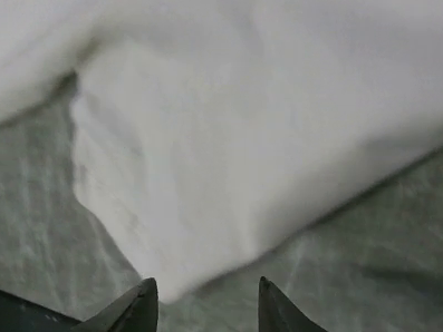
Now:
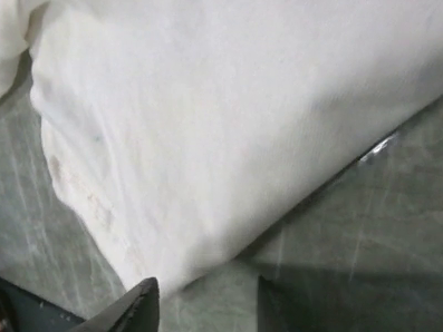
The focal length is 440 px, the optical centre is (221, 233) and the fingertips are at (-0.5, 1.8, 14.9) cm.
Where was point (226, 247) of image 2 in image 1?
[258, 248]
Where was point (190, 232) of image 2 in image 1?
[223, 235]
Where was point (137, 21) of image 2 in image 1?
[199, 60]
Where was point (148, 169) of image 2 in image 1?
[188, 181]
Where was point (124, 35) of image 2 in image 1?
[183, 69]
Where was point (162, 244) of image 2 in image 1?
[193, 246]
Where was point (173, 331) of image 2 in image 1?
[179, 326]
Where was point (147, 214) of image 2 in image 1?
[181, 219]
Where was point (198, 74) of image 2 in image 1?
[253, 109]
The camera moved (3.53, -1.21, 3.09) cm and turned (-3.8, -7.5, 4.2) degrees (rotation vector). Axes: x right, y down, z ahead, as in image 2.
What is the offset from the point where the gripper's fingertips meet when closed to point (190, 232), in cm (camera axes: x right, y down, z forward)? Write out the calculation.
Same point in image 1: (223, 235)
Lens distortion: small
Without the rotation = (223, 235) rotated by (3.8, 7.5, -4.2) degrees = (280, 203)
Parallax in x = 280 - 190 = 90 px
Pixels from centre = 280 - 221 = 59 px
Depth = (focal length · move right - pixels from centre · move ahead) / parallax = (440 · 3.53 - 59 · 3.09) / 90 = (1553.2 - 182.31) / 90 = 1370.89 / 90 = 15.2 cm
Right of the camera = (x - centre x) · depth / focal length = (190 - 221) · 15.2 / 440 = -1.1 cm
Down from the camera = (y - centre y) · depth / focal length = (232 - 233) · 15.2 / 440 = 0.0 cm
Offset = (right, down, depth) - fingertips = (-1.1, 0.0, 15.2) - (-0.5, 1.8, 14.9) = (-0.6, -1.8, 0.3) cm
Would the fingertips close on that exact spot? no
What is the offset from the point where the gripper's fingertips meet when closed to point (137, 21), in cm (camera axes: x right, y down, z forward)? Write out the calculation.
Same point in image 1: (199, 60)
Lens distortion: small
Without the rotation = (199, 60) rotated by (3.8, 7.5, -4.2) degrees = (243, 25)
Parallax in x = 243 - 137 = 106 px
Pixels from centre = 243 - 221 = 22 px
Depth = (focal length · move right - pixels from centre · move ahead) / parallax = (440 · 3.53 - 22 · 3.09) / 106 = (1553.2 - 67.98) / 106 = 1485.22 / 106 = 14.0 cm
Right of the camera = (x - centre x) · depth / focal length = (137 - 221) · 14.0 / 440 = -2.7 cm
Down from the camera = (y - centre y) · depth / focal length = (21 - 233) · 14.0 / 440 = -6.7 cm
Offset = (right, down, depth) - fingertips = (-2.7, -6.7, 14.0) - (-0.5, 1.8, 14.9) = (-2.2, -8.5, -0.9) cm
Would the fingertips close on that exact spot? no
